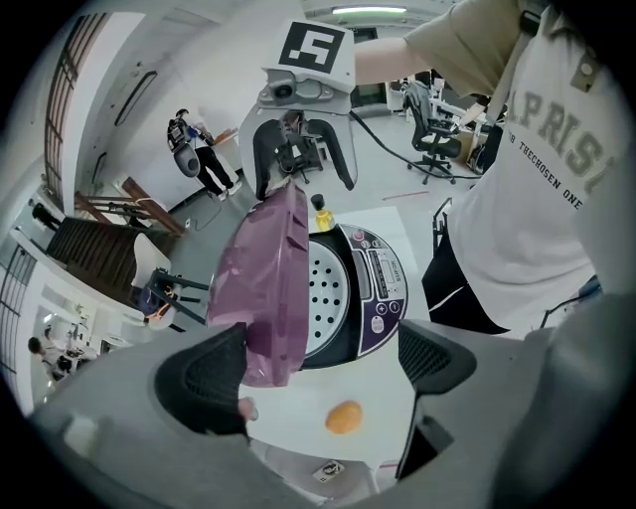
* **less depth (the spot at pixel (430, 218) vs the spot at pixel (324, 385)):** the spot at pixel (324, 385)
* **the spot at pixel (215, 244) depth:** 5 feet
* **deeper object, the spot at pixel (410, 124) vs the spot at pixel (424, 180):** the spot at pixel (410, 124)
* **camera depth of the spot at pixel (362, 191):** 6 feet
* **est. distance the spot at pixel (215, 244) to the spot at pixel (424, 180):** 9 feet
